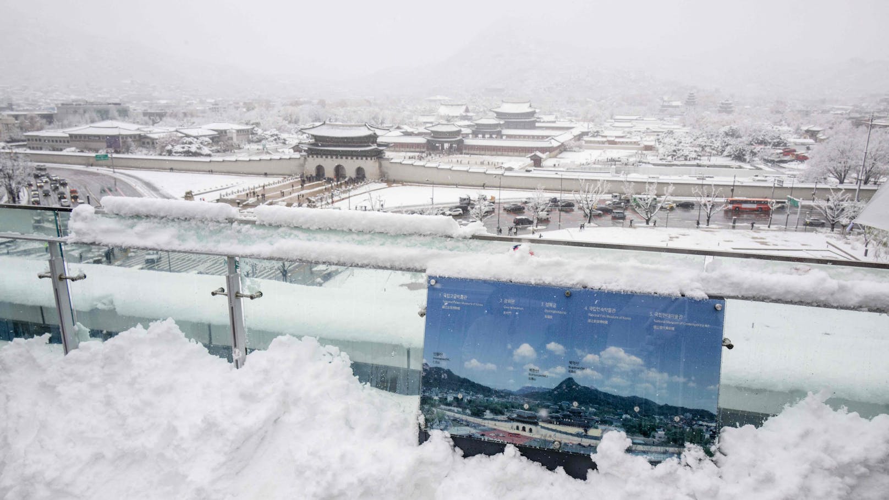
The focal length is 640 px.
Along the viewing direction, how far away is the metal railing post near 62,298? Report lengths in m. About 2.93m from the camera.
